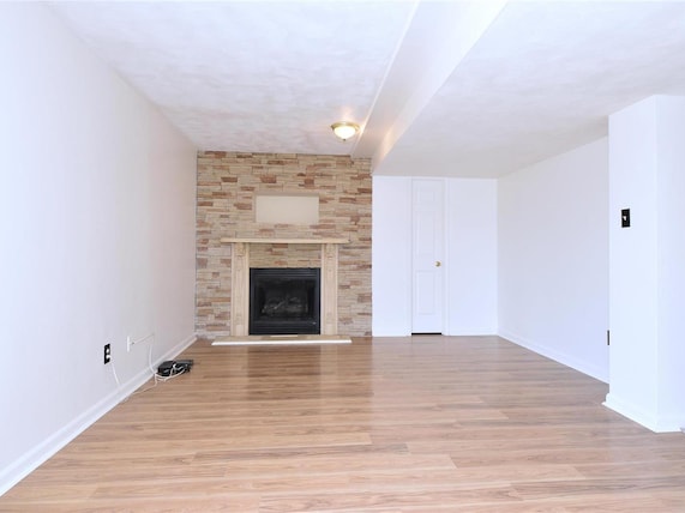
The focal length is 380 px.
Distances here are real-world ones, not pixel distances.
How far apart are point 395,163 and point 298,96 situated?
4.94 feet

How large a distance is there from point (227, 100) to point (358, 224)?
2.30 metres

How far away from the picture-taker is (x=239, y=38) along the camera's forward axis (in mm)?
2061

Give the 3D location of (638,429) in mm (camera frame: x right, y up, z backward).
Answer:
(1733, -1013, -2199)

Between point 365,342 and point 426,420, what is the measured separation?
7.08 feet

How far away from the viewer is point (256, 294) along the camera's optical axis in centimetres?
471

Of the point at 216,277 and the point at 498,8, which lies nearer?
the point at 498,8

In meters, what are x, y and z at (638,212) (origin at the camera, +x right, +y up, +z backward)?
(1.82, 0.27, -2.30)

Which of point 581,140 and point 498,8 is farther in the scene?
point 581,140

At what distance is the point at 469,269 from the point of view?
4854mm

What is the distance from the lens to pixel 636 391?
2.34 meters

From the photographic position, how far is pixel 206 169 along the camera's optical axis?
4.55 meters

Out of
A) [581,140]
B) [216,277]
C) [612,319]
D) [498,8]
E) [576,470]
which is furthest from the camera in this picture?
[216,277]

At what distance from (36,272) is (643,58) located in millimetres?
3029

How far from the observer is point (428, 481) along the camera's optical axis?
1688 mm

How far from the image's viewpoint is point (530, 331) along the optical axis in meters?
4.11

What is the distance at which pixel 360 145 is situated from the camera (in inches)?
164

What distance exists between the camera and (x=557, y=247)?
3.66 metres

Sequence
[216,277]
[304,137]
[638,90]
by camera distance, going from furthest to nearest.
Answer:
[216,277]
[304,137]
[638,90]

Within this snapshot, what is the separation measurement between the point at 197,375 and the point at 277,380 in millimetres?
705

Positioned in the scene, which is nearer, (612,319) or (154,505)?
(154,505)

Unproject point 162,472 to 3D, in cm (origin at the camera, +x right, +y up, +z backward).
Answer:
(-83, -100, -175)

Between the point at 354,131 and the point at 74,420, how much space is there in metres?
2.92
